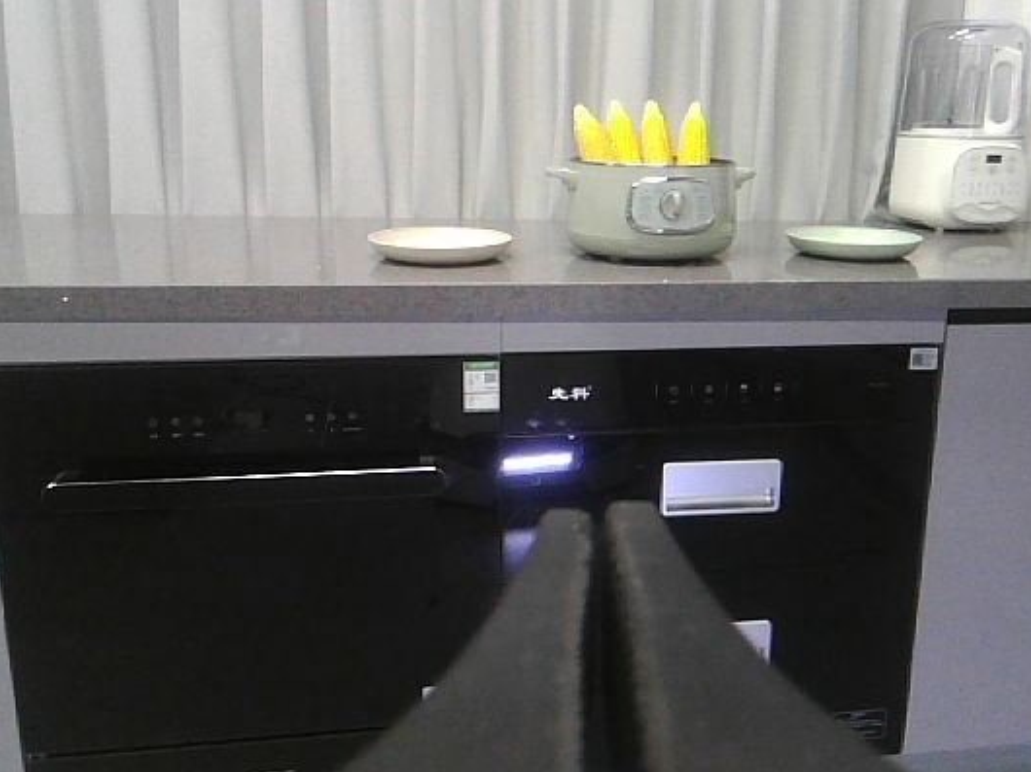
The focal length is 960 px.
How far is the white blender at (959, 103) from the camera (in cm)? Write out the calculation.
Real size ≈ 36.3 cm
Edges: (958, 228), (961, 22)
Apparent size = √((961 - 958)² + (228 - 22)²) = 206 px
Distance from the camera = focal length · real size / apparent size = 960 · 36.3 / 206 = 169.2 cm
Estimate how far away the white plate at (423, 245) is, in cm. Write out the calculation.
Real size ≈ 17.5 cm
Edges: (374, 245), (508, 245)
Apparent size = 508 - 374 = 134 px
Distance from the camera = focal length · real size / apparent size = 960 · 17.5 / 134 = 125.4 cm
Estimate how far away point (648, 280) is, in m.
1.201
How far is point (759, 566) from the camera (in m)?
1.320
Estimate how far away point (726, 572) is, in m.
1.312
